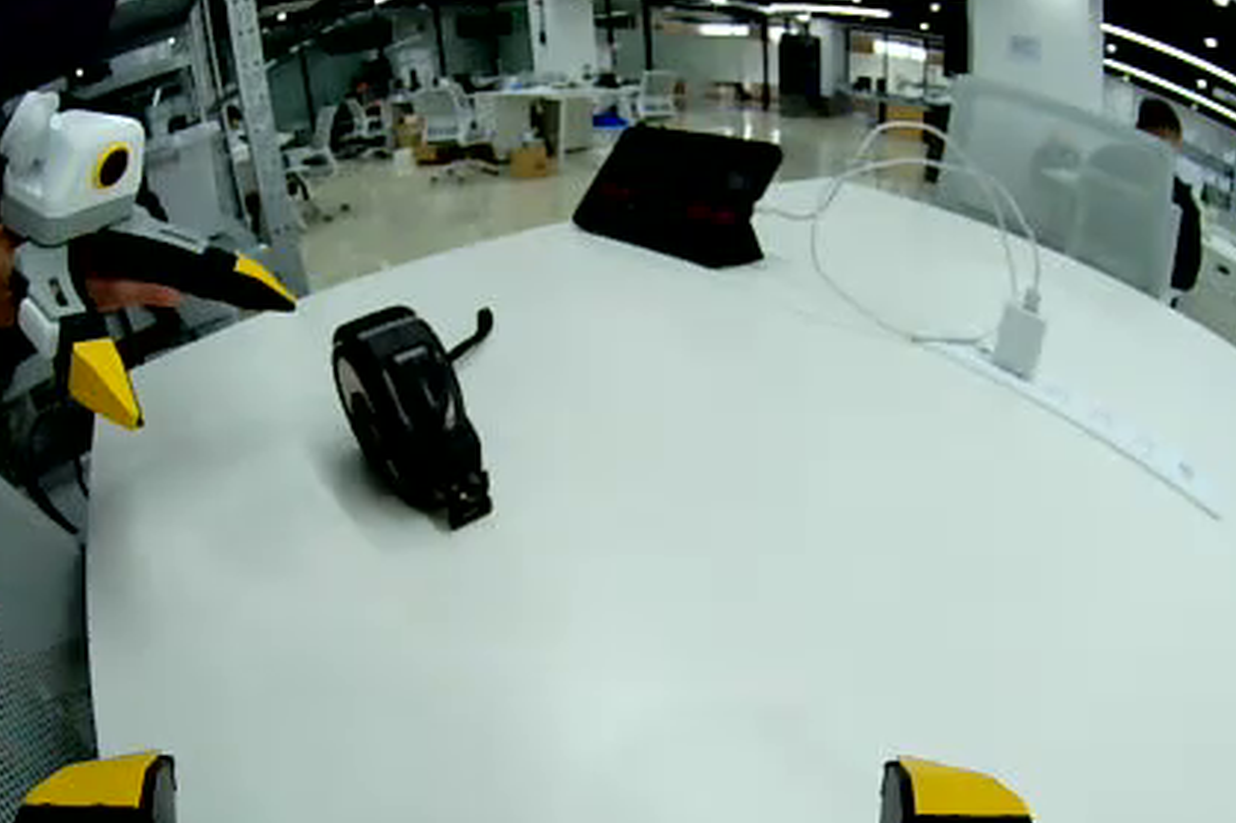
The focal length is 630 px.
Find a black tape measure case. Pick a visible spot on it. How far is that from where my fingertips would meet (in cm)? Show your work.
Where the fingertips would meet: pixel (549, 741), depth: about 12.5 cm
Black tape measure case: pixel (399, 396), depth: about 27.7 cm
Forward = object depth - fingertip depth = 27.7 - 12.5 = 15.2 cm
Right of the fingertips: about -6.3 cm
Down from the fingertips: about -8.9 cm
Distance = sqrt(forward^2 + right^2 + down^2) = sqrt(15.2^2 + (-6.3)^2 + (-8.9)^2) = 18.7 cm
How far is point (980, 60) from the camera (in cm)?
345.1
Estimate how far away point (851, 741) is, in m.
0.18
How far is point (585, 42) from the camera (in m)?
4.83
